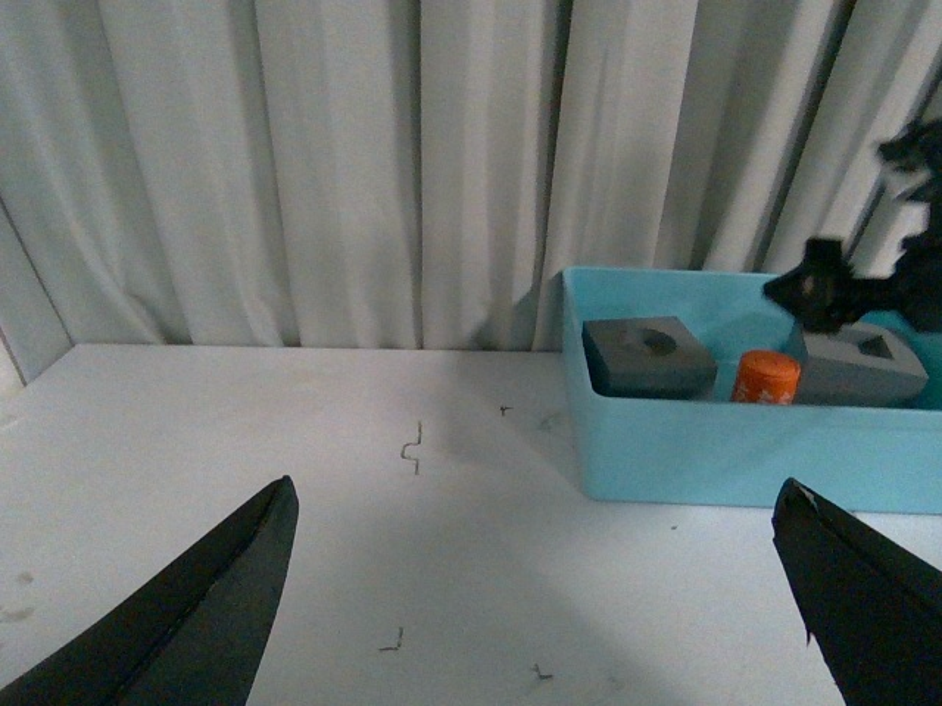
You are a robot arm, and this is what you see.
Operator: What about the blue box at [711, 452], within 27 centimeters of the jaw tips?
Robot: no
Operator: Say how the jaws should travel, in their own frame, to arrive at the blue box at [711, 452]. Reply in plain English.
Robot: Measured from the fingertips in the tool frame, the blue box at [711, 452] lies 16.5 centimeters to the right, 19.9 centimeters down and 25.5 centimeters forward.
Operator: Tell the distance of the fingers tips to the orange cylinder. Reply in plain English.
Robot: The separation between the fingertips and the orange cylinder measures 41.1 centimeters.
